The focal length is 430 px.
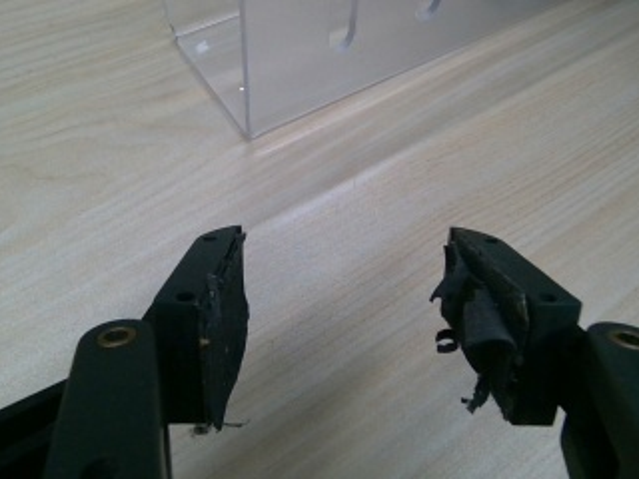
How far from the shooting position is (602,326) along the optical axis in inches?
2.78

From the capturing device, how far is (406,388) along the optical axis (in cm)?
13.4

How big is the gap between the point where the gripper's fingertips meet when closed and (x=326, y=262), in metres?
0.038

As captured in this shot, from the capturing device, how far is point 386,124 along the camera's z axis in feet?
0.594

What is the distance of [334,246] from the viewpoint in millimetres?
153

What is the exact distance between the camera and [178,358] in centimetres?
7.3

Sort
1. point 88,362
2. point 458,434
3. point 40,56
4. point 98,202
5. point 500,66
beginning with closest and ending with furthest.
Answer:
point 88,362 < point 458,434 < point 98,202 < point 40,56 < point 500,66

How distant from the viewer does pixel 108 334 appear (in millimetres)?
69

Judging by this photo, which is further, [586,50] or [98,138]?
[586,50]

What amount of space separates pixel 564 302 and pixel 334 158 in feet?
0.369

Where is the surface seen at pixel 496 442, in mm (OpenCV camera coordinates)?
(53, 61, 130)

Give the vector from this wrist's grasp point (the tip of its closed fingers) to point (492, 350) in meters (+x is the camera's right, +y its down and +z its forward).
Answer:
(0.024, 0.014, -0.032)

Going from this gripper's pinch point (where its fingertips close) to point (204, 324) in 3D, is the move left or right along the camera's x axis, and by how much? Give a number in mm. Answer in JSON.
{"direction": "left", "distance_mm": 27}

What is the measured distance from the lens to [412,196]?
166 mm

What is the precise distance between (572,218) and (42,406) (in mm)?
179

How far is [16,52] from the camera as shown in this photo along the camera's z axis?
17.5 centimetres

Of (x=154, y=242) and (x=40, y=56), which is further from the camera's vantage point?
(x=40, y=56)

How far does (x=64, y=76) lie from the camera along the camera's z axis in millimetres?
173

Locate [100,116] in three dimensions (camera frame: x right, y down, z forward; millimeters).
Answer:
(-86, -48, 166)

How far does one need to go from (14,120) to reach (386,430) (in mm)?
173

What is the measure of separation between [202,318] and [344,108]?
0.133 metres

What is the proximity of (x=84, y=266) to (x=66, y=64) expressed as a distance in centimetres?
9.4

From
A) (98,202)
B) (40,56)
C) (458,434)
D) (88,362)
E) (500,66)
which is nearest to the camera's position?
(88,362)

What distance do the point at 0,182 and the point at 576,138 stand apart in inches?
8.94

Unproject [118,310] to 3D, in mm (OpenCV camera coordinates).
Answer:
(-63, 22, 134)

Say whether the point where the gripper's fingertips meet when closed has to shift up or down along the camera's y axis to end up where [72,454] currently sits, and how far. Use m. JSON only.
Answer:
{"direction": "down", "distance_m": 0.018}

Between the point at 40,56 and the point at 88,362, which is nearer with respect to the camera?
the point at 88,362
